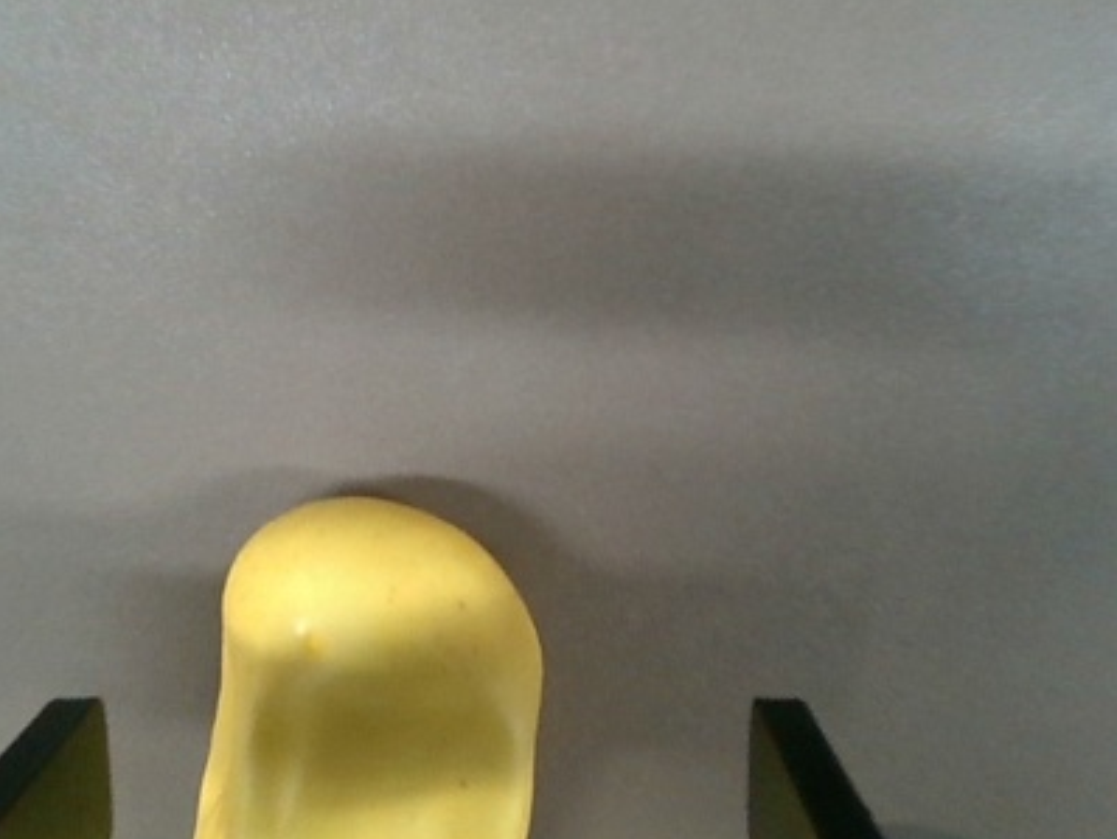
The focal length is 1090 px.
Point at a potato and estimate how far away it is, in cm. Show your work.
Location: (369, 756)
Edge pixels: (209, 747), (535, 786)
Apparent size = √((535 − 209)² + (786 − 747)²) = 328 px
Physical size ≈ 5.0 cm
Distance = focal length × physical size / apparent size = 1090 × 5.0 / 328 = 16.6 cm
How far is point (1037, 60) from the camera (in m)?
0.18
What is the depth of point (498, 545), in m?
0.19
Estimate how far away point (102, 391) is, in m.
0.19
